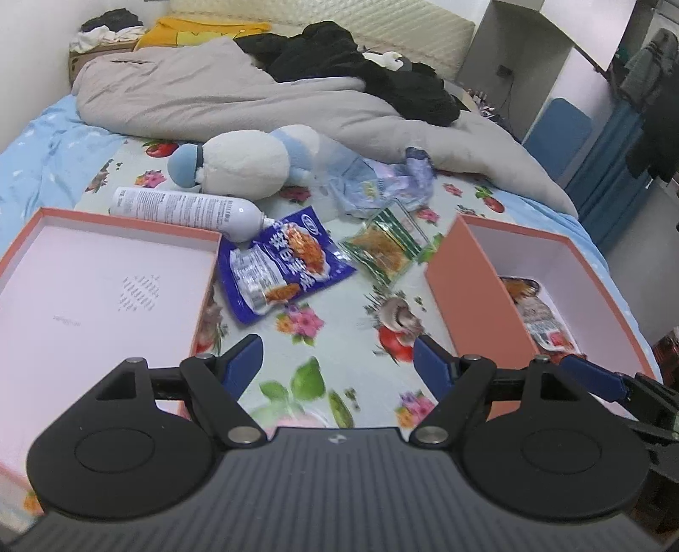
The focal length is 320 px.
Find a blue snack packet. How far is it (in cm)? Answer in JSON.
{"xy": [293, 259], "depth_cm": 41.3}
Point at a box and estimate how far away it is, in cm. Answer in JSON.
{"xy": [479, 250], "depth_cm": 36.8}
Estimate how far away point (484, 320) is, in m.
0.352
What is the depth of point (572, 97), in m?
1.400
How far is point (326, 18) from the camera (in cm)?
138.0
